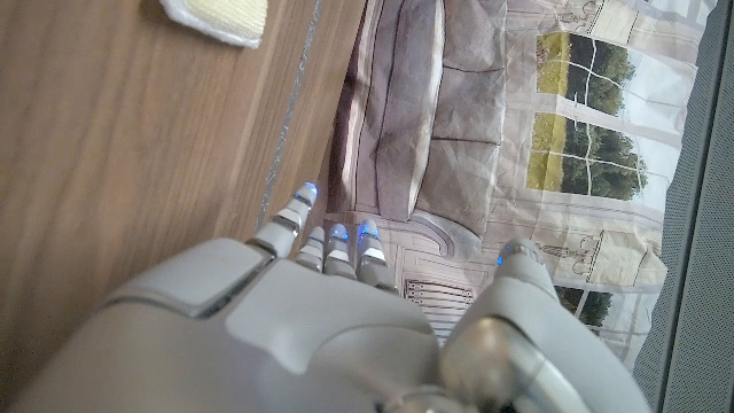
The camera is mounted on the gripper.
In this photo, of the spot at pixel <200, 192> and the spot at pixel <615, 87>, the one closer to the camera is the spot at pixel <200, 192>.
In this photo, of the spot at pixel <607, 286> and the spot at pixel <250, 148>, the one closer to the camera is the spot at pixel <250, 148>.
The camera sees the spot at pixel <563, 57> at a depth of 562 millimeters.
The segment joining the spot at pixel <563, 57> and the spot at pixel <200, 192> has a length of 732 millimeters.
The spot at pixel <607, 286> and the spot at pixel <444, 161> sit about 439 millimeters from each other.
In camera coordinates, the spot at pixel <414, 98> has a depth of 615 millimeters.
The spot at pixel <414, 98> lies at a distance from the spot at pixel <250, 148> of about 484 millimeters.
